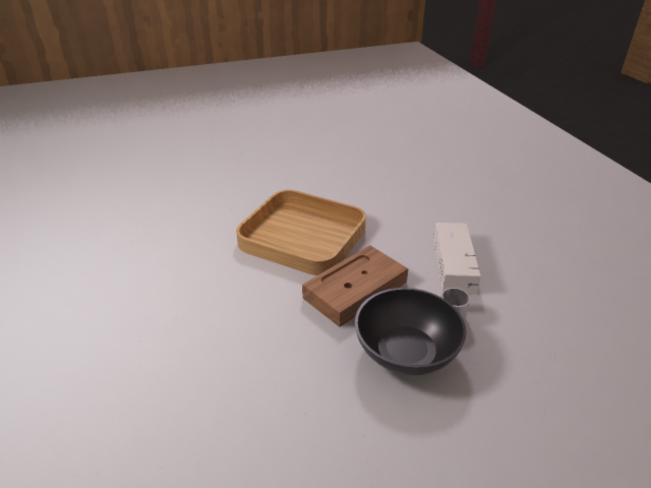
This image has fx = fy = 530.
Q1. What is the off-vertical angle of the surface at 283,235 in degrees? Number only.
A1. 90

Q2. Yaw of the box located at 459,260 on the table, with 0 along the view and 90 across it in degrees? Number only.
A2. 4

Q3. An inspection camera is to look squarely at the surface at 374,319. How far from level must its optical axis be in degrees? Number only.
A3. 39

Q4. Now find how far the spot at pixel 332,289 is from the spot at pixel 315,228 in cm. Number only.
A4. 17

